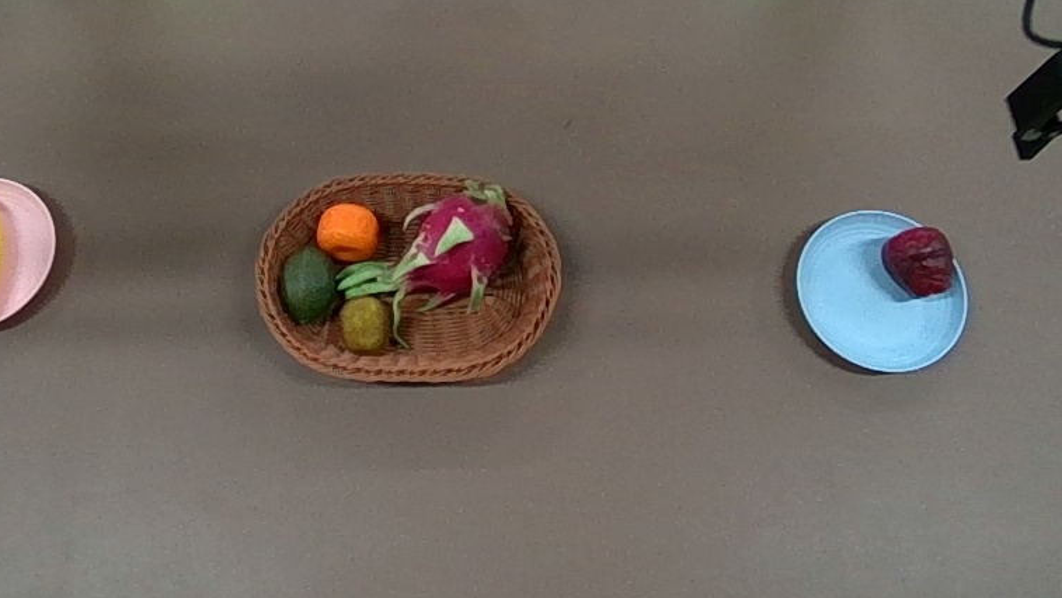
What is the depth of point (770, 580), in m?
0.994
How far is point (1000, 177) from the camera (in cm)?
116.5
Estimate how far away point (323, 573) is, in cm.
101.1
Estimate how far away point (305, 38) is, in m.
1.247
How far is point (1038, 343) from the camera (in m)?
1.085
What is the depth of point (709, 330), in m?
1.094
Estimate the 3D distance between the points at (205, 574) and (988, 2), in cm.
123.3
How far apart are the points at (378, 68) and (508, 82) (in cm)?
17.5
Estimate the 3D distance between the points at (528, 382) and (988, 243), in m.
0.592
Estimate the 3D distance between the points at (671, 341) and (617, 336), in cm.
6.3
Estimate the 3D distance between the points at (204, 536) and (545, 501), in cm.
38.1
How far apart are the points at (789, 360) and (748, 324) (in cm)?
6.0
